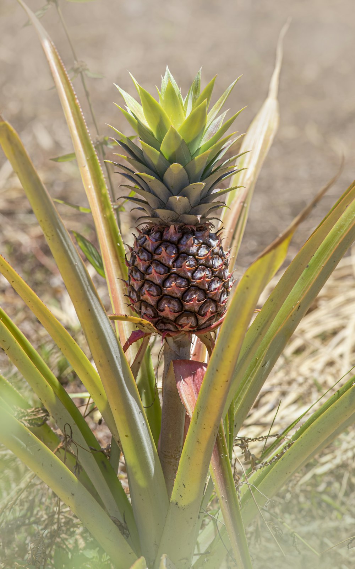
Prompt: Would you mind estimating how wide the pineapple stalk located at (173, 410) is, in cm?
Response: roughly 2.3 centimeters

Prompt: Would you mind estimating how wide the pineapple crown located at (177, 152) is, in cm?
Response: roughly 12.1 centimeters

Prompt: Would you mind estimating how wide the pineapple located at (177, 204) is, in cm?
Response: roughly 9.0 centimeters

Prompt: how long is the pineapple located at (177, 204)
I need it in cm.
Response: roughly 25.4 centimeters

